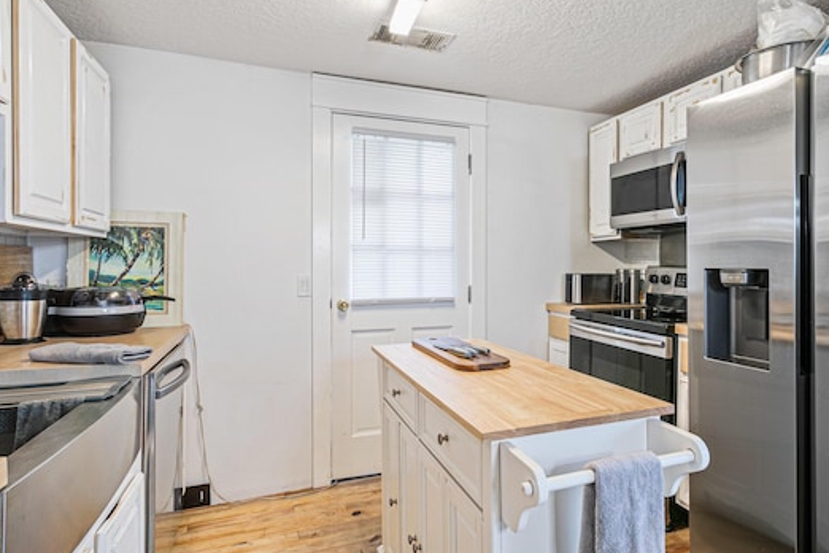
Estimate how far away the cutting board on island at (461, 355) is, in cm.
165.1
